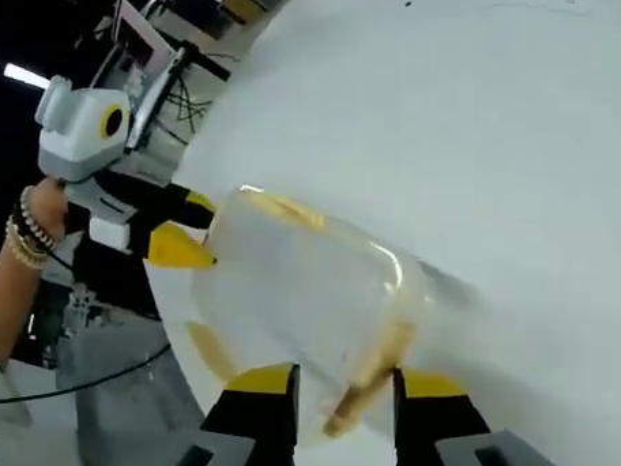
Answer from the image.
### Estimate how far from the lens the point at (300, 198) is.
280 mm

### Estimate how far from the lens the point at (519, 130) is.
151 mm

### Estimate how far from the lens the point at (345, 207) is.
237 mm

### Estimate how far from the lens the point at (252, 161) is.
375 mm

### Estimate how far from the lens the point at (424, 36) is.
240 mm

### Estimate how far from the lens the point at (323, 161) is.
275 mm

